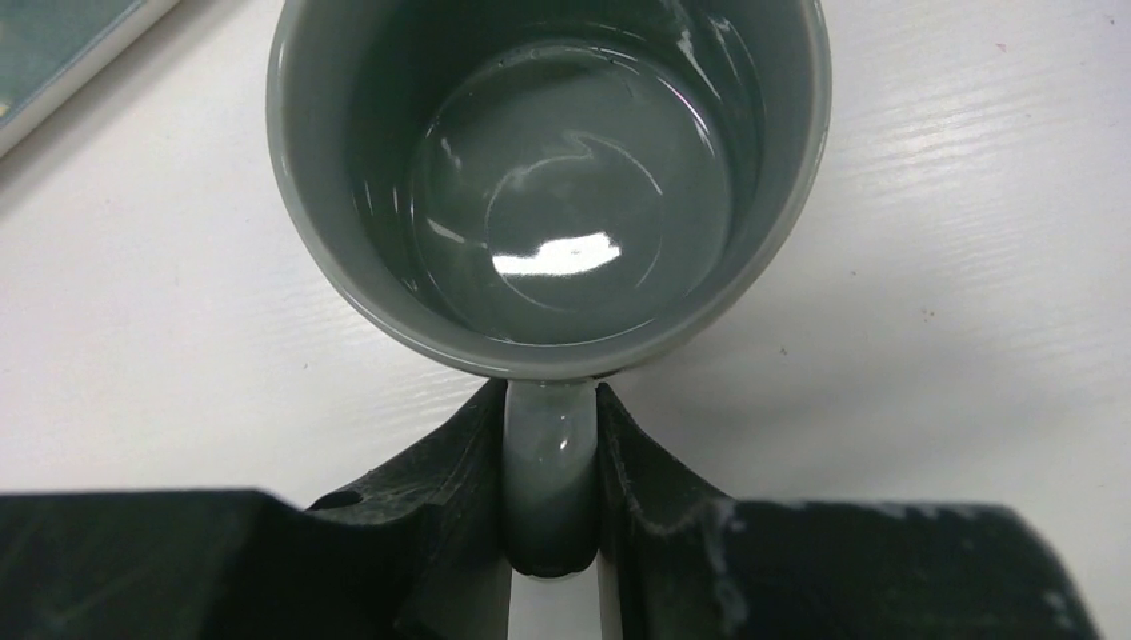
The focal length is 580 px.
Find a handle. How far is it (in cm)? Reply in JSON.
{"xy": [543, 456], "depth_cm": 9.8}
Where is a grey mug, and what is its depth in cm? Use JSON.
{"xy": [547, 154], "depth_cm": 15.3}
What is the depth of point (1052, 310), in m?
0.167
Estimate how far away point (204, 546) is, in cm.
3.2
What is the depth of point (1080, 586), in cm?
16.9
